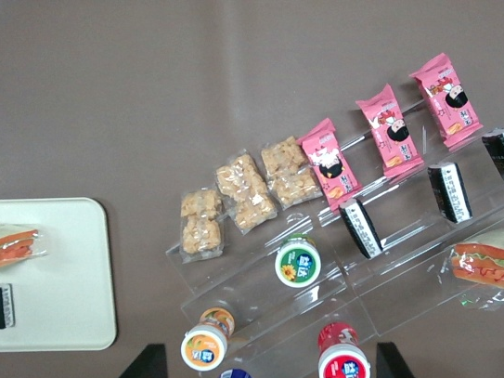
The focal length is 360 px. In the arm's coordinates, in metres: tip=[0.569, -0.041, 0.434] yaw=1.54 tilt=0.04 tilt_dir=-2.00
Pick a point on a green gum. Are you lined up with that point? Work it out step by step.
Green gum: at (299, 263)
Going straight down, the gripper lands at: (300, 242)
Gap right in the picture ~ -0.001 m
Gap up in the picture ~ -0.026 m
Picture right, in the arm's axes = (cos(yaw), sin(yaw)) = (cos(1.54), sin(1.54)) = (0.031, 1.000)
Picture up, in the arm's axes = (-sin(yaw), cos(yaw)) = (-1.000, 0.031)
Move = gap right * picture right + gap up * picture up = -0.001 * (0.031, 1.000) + (-0.026) * (-1.000, 0.031) = (0.026, -0.002) m
Target = tip + move = (0.569, -0.041) + (0.026, -0.002) = (0.595, -0.043) m
Length of the move = sqrt(0.026**2 + (-0.002)**2) = 0.026 m
Lined up (within 0.02 m)? 0.026 >= 0.02, so no
